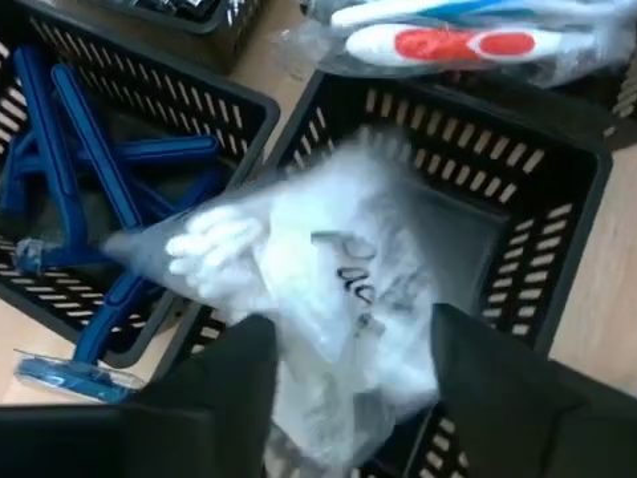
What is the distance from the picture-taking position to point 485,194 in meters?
0.196

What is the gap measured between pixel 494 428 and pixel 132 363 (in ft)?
0.384

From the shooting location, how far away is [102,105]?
23.0 centimetres

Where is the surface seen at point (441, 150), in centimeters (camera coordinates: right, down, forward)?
(5.3, -3.8, 18.5)

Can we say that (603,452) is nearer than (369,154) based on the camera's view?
Yes

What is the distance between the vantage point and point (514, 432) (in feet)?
0.225

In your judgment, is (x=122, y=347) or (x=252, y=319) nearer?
(x=252, y=319)

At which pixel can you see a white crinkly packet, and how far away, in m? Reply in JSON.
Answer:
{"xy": [324, 292], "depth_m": 0.124}

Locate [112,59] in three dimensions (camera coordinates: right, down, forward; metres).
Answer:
(-0.092, -0.080, 0.189)

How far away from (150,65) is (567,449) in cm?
19.0

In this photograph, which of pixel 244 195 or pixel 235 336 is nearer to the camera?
pixel 235 336

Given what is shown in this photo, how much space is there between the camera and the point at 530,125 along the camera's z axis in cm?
15.7

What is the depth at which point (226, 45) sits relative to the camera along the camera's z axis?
20.8 cm

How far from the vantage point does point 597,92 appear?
0.669 feet

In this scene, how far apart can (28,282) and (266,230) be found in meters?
0.110

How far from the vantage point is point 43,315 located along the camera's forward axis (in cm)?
15.0

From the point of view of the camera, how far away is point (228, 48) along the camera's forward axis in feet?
0.704

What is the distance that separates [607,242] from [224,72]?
20.5 centimetres
